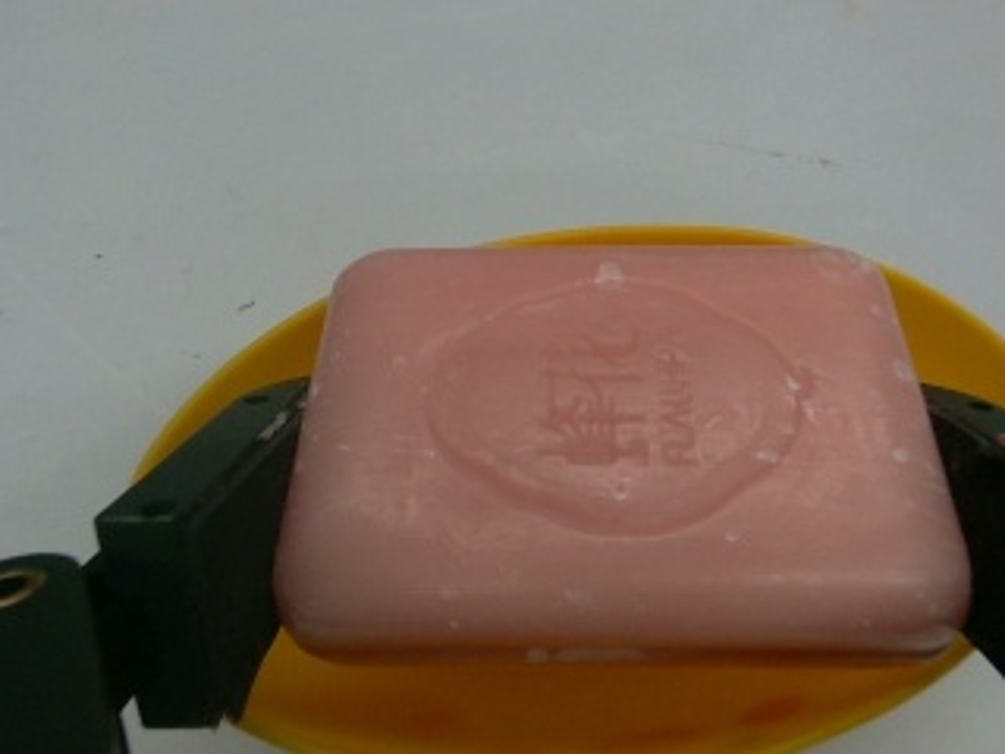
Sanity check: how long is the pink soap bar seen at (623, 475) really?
7.2 centimeters
